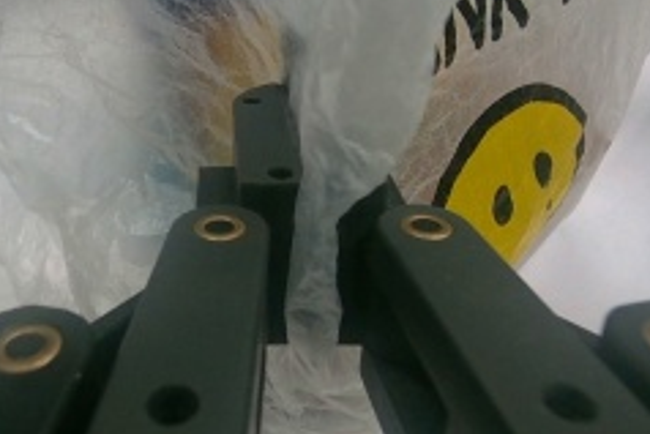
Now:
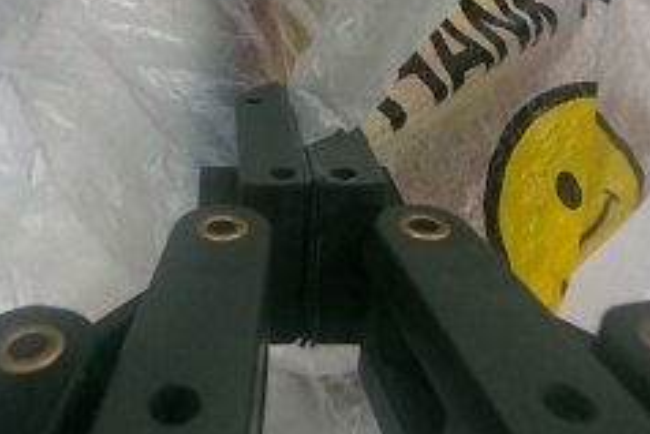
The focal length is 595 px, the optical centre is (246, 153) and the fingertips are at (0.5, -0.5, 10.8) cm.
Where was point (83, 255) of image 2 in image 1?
[34, 292]
